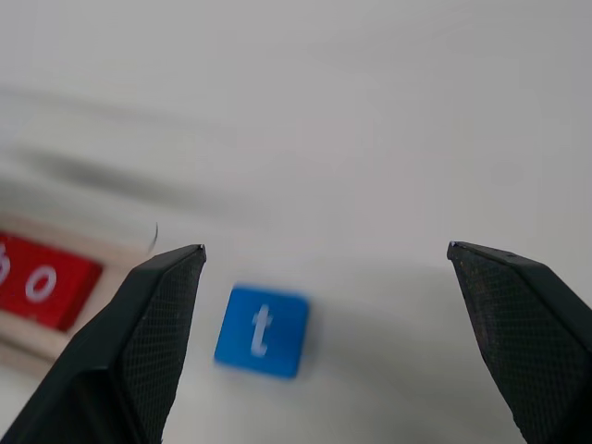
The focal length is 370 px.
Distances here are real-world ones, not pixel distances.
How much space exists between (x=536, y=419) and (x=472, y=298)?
1.20 inches

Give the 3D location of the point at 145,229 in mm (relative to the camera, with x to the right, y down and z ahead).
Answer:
(-73, 4, 182)

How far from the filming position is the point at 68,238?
178 millimetres

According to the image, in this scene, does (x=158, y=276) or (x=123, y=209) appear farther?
(x=123, y=209)

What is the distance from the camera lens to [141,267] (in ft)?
0.261

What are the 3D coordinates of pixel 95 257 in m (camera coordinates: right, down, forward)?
(-0.093, 0.017, 0.172)

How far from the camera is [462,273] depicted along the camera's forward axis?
98 mm

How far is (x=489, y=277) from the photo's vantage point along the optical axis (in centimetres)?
8.4

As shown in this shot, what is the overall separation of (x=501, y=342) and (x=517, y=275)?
16 mm

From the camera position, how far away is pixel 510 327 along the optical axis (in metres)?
0.075

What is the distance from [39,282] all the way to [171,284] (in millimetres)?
118

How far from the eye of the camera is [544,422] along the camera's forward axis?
65 millimetres

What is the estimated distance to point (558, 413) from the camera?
6.2 centimetres

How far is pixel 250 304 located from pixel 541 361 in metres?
0.103

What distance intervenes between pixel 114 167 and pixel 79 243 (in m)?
0.049

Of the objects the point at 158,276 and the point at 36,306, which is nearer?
the point at 158,276

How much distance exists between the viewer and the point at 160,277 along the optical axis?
0.074 m

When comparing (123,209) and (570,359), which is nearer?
(570,359)

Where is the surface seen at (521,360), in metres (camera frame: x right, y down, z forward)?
(0.046, 0.028, 0.072)

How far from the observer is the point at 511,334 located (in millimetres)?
75

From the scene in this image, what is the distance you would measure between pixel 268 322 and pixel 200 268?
5.1 centimetres
